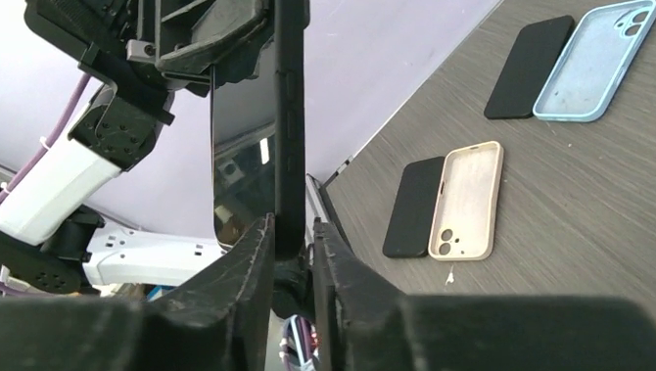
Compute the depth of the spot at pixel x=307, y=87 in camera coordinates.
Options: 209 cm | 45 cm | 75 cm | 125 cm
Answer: 75 cm
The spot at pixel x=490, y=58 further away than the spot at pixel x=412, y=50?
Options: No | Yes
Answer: No
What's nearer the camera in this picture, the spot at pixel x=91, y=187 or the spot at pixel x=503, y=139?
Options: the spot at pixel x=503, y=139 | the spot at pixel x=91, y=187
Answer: the spot at pixel x=91, y=187
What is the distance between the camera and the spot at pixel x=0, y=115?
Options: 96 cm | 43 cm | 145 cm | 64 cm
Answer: 64 cm
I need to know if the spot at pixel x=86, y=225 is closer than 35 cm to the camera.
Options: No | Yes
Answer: No
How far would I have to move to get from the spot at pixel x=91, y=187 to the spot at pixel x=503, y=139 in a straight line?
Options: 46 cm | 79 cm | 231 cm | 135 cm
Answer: 46 cm
